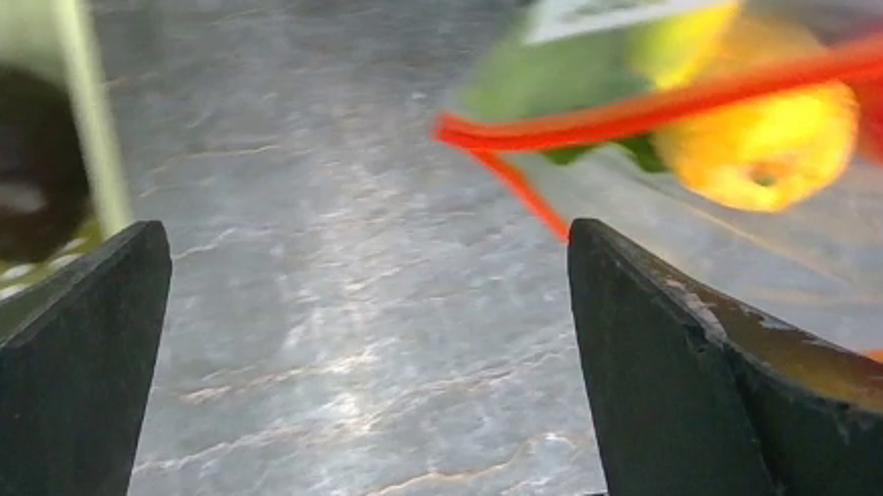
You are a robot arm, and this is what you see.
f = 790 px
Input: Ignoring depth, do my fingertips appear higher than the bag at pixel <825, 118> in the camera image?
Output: no
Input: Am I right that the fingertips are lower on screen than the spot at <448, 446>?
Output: no
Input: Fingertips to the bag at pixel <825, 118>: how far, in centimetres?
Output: about 15.9 centimetres
